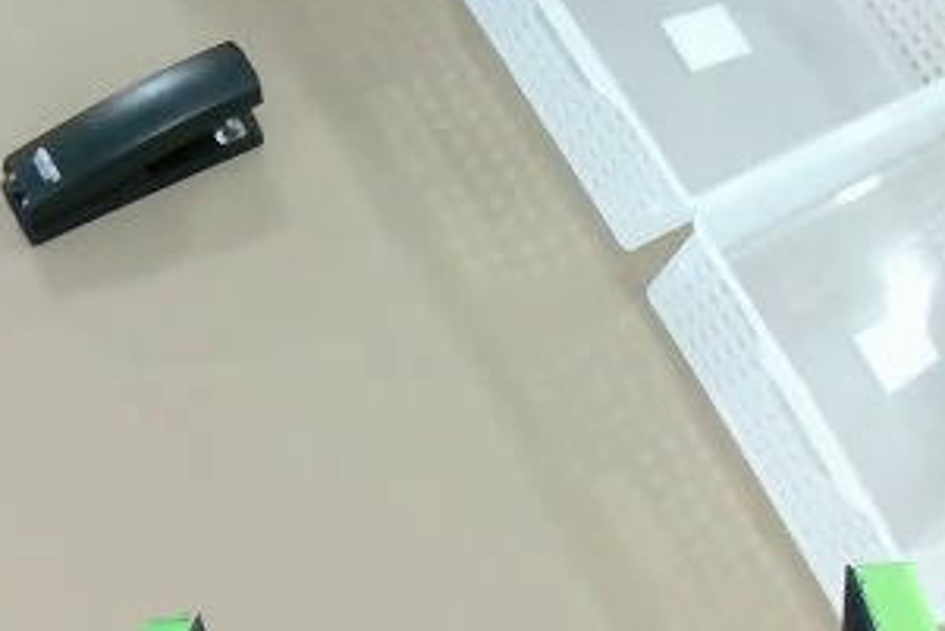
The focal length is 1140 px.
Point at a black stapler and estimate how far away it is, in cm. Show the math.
Location: (180, 120)
Endpoints: (9, 199), (258, 86)
Span in pixels = sqrt((258 - 9)**2 + (199 - 86)**2) = 273 px
Actual span ~ 11.6 cm
Distance from the camera = focal length * actual span / span in pixels = 1140 * 11.6 / 273 = 48.4 cm
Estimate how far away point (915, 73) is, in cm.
67.0
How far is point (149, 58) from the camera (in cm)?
52.8
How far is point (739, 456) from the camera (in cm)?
53.8
